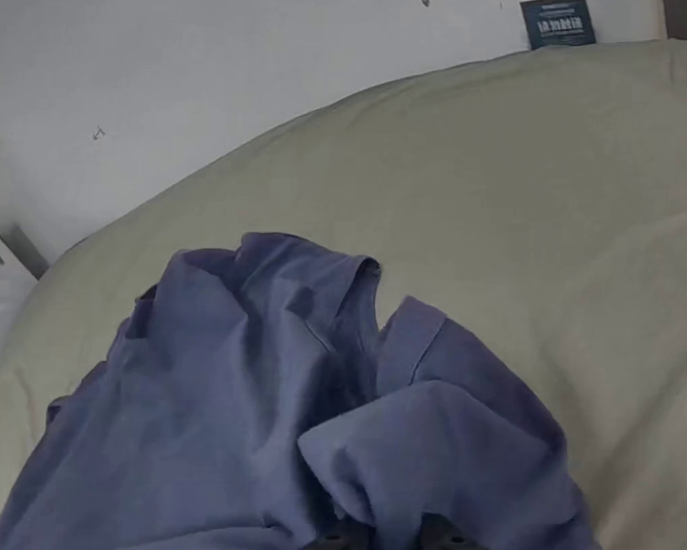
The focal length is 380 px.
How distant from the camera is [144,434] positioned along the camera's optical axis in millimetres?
259

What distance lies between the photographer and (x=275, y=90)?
0.961 metres

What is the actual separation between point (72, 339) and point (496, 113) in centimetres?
71.4

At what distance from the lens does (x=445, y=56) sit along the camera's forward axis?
2.854 ft

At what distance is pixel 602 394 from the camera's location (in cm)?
15.5

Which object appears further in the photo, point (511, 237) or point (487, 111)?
point (487, 111)

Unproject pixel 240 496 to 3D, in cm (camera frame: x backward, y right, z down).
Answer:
(-19.6, -6.6, 12.7)

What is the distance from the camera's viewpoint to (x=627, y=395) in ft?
0.485

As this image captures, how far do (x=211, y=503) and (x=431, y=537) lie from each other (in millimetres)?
175

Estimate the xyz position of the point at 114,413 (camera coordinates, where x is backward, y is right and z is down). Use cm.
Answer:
(-28.4, -20.4, 10.8)

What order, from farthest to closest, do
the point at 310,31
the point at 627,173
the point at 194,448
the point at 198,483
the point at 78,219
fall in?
the point at 78,219 → the point at 310,31 → the point at 627,173 → the point at 194,448 → the point at 198,483

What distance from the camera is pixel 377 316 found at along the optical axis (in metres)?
0.262

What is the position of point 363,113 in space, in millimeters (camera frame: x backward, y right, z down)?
(-699, 30, -308)

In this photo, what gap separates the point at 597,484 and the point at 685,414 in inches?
2.37

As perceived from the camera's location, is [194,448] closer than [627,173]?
Yes

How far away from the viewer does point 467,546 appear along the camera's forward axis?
7.1 centimetres

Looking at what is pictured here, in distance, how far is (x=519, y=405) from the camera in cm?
14.7

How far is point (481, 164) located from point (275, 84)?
30.55 inches

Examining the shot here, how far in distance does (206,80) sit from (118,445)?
3.210 ft

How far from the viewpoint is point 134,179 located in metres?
1.138

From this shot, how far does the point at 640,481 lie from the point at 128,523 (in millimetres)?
317

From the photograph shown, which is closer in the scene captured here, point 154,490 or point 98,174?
point 154,490

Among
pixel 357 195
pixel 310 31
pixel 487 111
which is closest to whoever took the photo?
pixel 357 195
